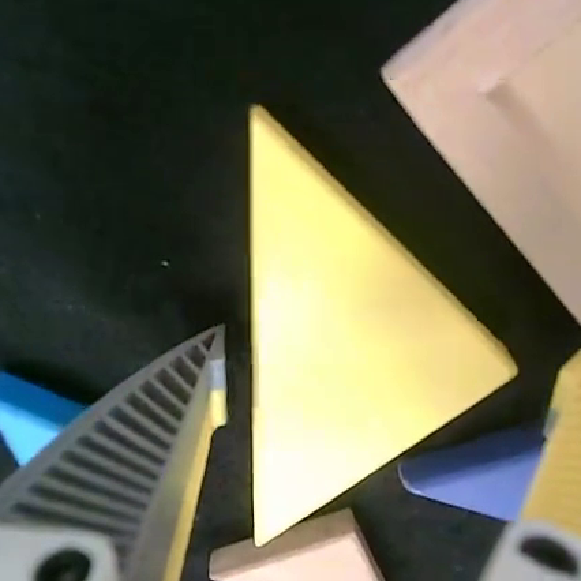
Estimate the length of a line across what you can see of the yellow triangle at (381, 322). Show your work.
Actual span ≈ 4.0 cm
Endpoints: (251, 324), (478, 321)
Span in the image = √((478 − 251)² + (324 − 321)²) = 227 px
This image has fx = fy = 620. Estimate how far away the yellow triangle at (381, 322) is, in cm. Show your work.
Distance from the camera = focal length × actual span ÷ span in the image = 620 × 4.0 ÷ 227 = 10.9 cm
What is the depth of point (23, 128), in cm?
9.1
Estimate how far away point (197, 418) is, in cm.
10.3
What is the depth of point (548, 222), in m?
0.101
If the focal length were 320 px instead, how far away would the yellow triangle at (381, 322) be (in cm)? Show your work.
Distance from the camera = focal length × actual span ÷ span in the image = 320 × 4.0 ÷ 227 = 5.6 cm
